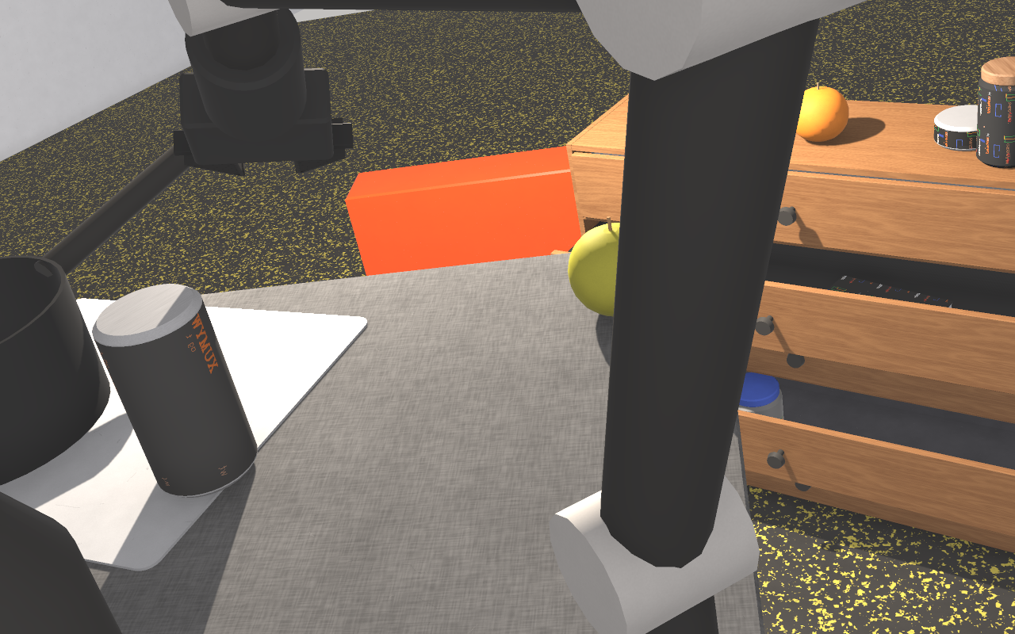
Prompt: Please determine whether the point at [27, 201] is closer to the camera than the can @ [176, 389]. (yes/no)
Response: No

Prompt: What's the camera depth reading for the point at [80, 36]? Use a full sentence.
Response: The depth of the point at [80, 36] is 452.0 cm.

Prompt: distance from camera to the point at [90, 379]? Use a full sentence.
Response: Relative to the camera, the point at [90, 379] sits at a depth of 80.0 cm.

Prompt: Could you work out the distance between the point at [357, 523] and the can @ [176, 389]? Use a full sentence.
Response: The direct distance between the point at [357, 523] and the can @ [176, 389] works out to 13.2 cm.

